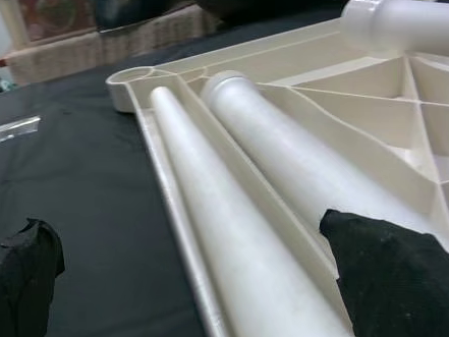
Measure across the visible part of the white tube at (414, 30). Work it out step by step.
True size ~ 3.7 cm
Endpoints: (412, 50), (417, 1)
Size in pixels = sqrt((417 - 412)**2 + (50 - 1)**2) = 49 px
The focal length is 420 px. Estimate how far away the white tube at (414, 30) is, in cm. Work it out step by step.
Depth = focal length * true size / size in pixels = 420 * 3.7 / 49 = 31.7 cm
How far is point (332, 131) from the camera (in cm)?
27.2
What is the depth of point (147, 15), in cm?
101.1
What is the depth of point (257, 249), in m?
0.17
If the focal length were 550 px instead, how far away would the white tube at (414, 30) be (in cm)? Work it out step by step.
Depth = focal length * true size / size in pixels = 550 * 3.7 / 49 = 41.5 cm
